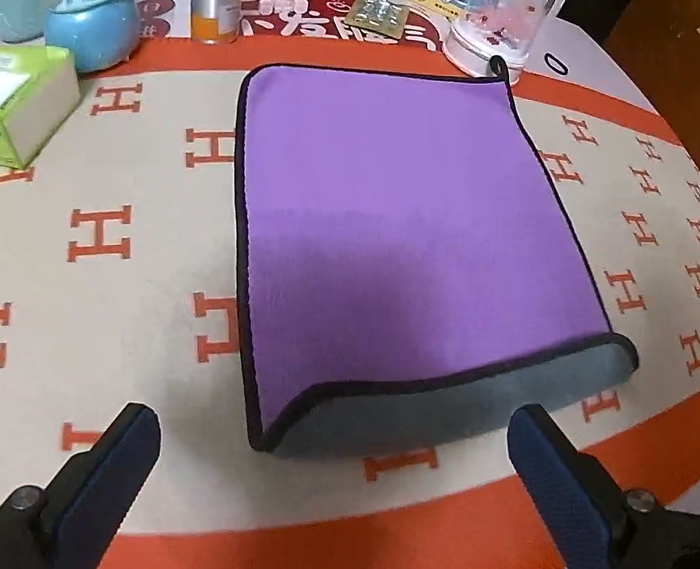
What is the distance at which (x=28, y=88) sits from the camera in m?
0.228

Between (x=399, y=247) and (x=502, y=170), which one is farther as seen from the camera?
(x=502, y=170)

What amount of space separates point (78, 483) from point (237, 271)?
0.651 ft

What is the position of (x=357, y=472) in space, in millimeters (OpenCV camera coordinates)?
(5, 105, 223)

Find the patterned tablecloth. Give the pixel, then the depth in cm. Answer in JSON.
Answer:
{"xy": [21, 304], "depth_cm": 21.5}

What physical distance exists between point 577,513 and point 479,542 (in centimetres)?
17.9

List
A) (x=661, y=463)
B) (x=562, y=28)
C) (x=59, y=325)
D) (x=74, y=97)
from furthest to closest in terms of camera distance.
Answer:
(x=562, y=28)
(x=74, y=97)
(x=661, y=463)
(x=59, y=325)

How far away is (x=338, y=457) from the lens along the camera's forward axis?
224 mm

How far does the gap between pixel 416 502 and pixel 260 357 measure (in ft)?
0.407

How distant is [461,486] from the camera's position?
23.1 cm

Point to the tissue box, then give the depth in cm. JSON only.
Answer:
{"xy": [3, 113], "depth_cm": 21.3}

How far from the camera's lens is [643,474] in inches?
10.23

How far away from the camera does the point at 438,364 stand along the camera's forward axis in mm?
262

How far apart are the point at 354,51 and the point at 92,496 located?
0.463 meters

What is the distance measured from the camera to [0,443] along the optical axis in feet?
0.569

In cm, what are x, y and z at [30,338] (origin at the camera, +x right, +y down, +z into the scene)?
(-19.6, 3.3, 20.7)

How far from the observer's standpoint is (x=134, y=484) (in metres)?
0.091

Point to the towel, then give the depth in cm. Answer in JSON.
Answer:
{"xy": [403, 235], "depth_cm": 30.4}

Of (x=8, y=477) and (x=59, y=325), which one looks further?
(x=59, y=325)

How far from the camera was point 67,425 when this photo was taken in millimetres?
192
